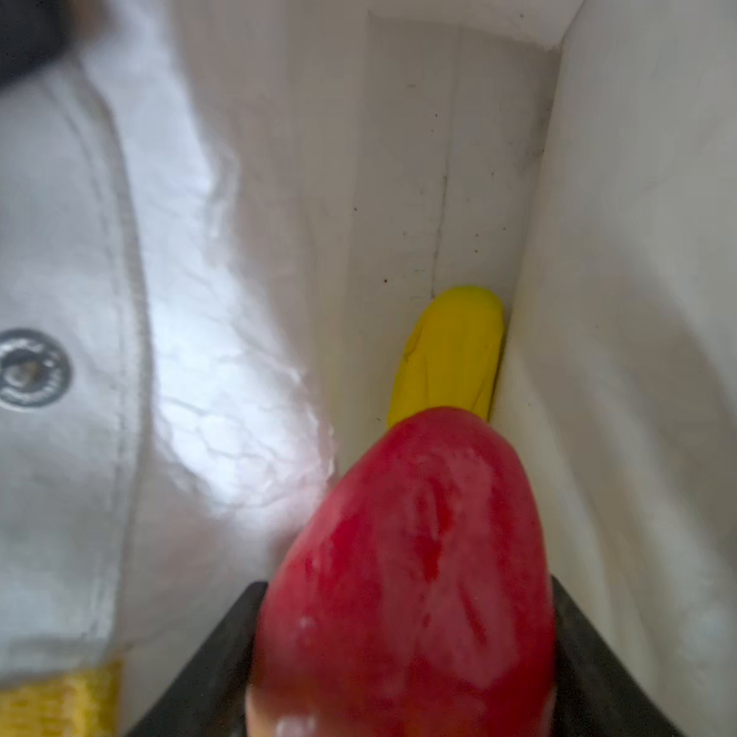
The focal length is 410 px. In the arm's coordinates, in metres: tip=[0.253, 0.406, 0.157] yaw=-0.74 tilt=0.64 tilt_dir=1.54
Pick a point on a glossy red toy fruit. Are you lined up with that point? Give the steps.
Glossy red toy fruit: at (413, 575)
Going straight down, the gripper lands at: (398, 600)
Gap right in the image ≈ 0.012 m
Gap up in the image ≈ 0.015 m
Image right, in the arm's axes = (cos(yaw), sin(yaw)) = (cos(-0.74), sin(-0.74)) = (0.738, -0.674)
Image up, in the arm's axes = (-sin(yaw), cos(yaw)) = (0.674, 0.738)
Move = gap right * image right + gap up * image up = 0.012 * (0.738, -0.674) + 0.015 * (0.674, 0.738) = (0.019, 0.003) m
Target = tip + move = (0.253, 0.406) + (0.019, 0.003) = (0.272, 0.409) m
Length of the move = sqrt(0.019^2 + 0.003^2) = 0.019 m
Lined up (within 0.02 m)? 0.019 < 0.02, so yes
